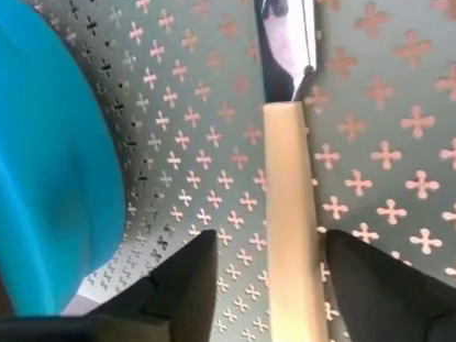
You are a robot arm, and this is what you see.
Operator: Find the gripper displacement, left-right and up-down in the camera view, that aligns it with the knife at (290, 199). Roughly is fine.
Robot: 4 millimetres to the right; 18 millimetres up
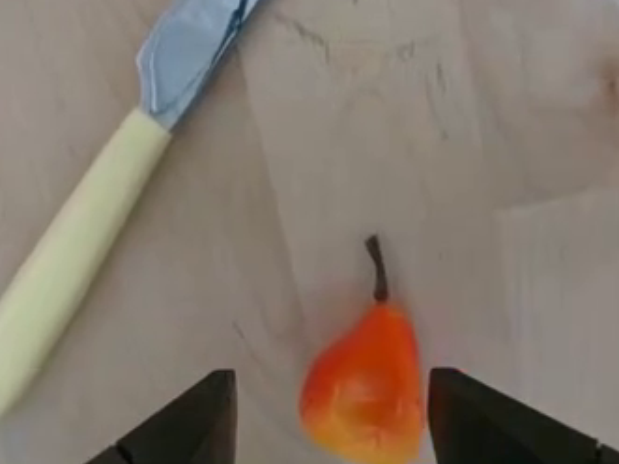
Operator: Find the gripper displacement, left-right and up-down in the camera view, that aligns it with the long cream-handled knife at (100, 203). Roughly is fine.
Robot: 51 millimetres to the left; 25 millimetres up
